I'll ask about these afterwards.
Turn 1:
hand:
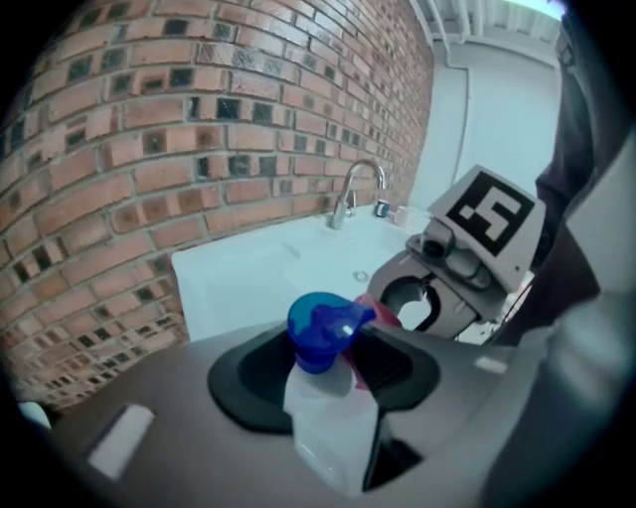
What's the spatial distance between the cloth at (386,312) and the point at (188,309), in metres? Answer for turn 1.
0.296m
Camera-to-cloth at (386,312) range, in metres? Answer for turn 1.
0.118m
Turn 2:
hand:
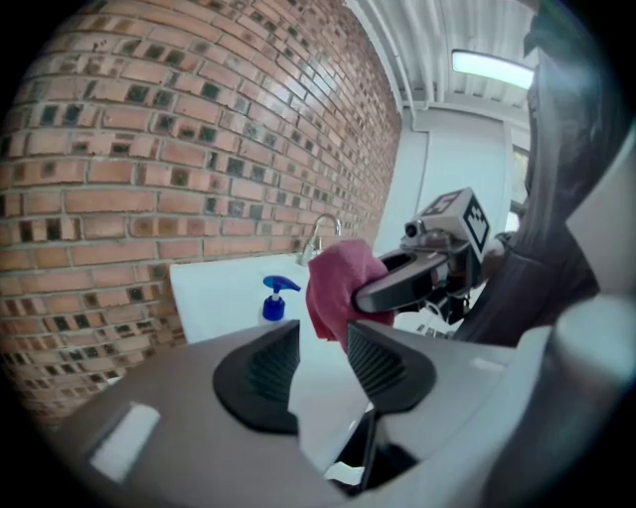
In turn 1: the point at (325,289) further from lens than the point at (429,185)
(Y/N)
N
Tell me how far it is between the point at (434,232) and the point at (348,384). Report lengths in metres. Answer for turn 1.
0.215m
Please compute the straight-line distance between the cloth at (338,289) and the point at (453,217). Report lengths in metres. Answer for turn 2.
0.140m
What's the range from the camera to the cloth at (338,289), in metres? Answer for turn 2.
0.137m
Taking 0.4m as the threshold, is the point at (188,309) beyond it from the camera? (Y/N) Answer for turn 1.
N
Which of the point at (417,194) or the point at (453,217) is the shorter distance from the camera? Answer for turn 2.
The point at (453,217)
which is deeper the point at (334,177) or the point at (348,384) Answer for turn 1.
The point at (334,177)
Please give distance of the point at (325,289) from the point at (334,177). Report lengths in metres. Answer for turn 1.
0.413m
